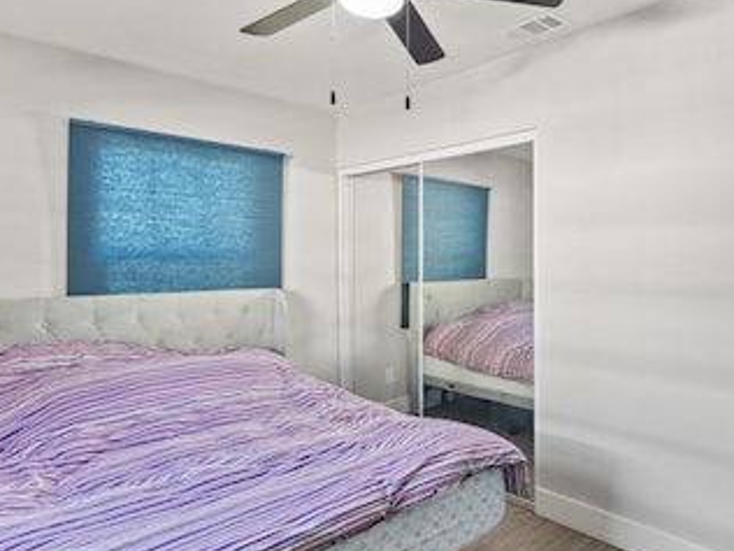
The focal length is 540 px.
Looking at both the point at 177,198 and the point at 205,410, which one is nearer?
the point at 205,410

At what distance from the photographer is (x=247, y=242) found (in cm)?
385

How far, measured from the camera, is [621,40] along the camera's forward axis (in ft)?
7.90

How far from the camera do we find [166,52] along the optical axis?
3217mm

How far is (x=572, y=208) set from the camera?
2.65m

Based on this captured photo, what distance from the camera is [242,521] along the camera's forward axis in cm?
161

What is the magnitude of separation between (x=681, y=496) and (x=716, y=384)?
0.55 m

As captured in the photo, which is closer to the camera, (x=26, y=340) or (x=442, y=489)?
(x=442, y=489)

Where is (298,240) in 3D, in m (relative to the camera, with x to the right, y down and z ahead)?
(-0.43, -0.27, 4.09)

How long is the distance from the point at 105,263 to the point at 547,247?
2510 mm

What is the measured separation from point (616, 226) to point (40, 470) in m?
2.53

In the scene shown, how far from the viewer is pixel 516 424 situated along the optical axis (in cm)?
308

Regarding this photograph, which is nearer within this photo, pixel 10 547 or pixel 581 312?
pixel 10 547

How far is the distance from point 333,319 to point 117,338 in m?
1.49

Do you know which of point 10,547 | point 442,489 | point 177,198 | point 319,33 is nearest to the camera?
point 10,547

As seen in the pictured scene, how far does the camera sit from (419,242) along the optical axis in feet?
12.1

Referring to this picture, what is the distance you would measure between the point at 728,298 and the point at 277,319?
275 cm

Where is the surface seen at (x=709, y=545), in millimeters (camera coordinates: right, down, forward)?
(1508, 1170, 2132)

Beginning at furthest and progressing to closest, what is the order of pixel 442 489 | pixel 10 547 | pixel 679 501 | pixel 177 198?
pixel 177 198 → pixel 679 501 → pixel 442 489 → pixel 10 547

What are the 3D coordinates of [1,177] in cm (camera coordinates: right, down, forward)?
(-180, -51, 314)

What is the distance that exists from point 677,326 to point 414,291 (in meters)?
1.82

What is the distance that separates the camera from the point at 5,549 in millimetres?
1571

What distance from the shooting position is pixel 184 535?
1570mm
